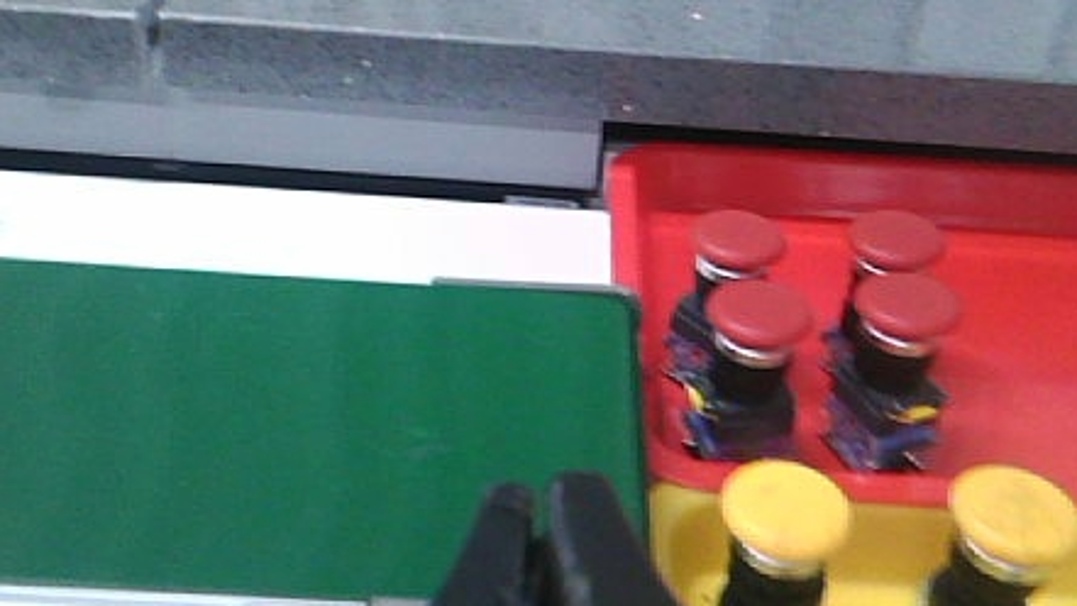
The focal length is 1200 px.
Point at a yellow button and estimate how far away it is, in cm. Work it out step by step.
Pixel: (785, 507)
Edge pixels: (721, 511), (848, 511)
Size in pixels = 848 - 721 = 127 px
Actual size ≈ 3.7 cm
Depth = focal length · actual size / size in pixels = 1200 · 3.7 / 127 = 35.0 cm
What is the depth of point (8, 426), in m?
0.370
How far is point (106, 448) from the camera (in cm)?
36.5
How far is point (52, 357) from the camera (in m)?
0.398
